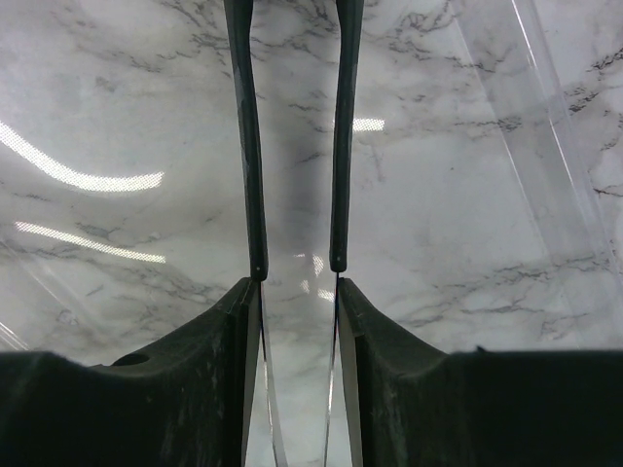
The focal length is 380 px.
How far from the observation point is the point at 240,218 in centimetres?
16.9

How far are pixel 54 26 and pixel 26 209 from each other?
0.239 ft

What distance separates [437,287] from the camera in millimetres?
194

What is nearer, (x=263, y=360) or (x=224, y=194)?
(x=224, y=194)

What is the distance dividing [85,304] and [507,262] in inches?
8.10

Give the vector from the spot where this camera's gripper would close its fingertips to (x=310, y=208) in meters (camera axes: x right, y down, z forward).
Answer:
(0.004, -0.032, 0.022)

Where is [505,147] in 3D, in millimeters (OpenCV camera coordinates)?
(87, -40, 172)

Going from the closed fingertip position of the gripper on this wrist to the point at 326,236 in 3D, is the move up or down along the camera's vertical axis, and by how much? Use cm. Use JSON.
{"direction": "up", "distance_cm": 1.9}

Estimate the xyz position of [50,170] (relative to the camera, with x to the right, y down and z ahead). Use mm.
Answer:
(-107, -27, 153)

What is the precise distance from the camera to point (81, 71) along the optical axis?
5.59 inches

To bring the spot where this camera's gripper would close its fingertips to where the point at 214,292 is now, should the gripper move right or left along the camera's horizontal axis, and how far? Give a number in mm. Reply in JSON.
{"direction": "left", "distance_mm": 41}

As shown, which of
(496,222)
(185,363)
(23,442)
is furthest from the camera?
(496,222)

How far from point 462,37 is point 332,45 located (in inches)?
2.12

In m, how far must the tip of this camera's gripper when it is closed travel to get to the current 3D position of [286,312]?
0.044

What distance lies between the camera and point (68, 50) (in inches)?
5.48

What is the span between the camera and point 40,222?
0.159 metres

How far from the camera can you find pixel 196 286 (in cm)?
17.8

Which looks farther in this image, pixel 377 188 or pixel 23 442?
pixel 377 188

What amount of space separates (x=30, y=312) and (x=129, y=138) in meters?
0.095

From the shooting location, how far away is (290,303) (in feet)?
0.613

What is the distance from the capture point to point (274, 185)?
6.52 inches

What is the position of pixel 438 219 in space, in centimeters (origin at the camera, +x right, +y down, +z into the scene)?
(5.9, -0.8, 18.0)

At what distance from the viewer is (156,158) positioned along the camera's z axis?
15.6 cm

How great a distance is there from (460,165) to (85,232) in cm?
16.8

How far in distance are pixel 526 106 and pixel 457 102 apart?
32mm

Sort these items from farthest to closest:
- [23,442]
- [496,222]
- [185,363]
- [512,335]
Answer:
[512,335], [496,222], [185,363], [23,442]

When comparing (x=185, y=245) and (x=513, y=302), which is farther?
(x=513, y=302)
